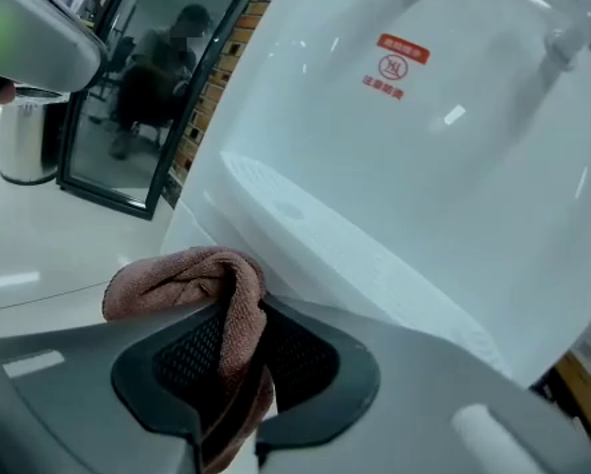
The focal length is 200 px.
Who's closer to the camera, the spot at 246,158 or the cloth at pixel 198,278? The cloth at pixel 198,278.
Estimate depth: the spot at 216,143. 0.121 metres.
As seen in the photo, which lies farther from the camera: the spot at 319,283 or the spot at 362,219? The spot at 362,219.
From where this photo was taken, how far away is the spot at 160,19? 0.260 metres.
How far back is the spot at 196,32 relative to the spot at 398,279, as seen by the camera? 0.220 metres.
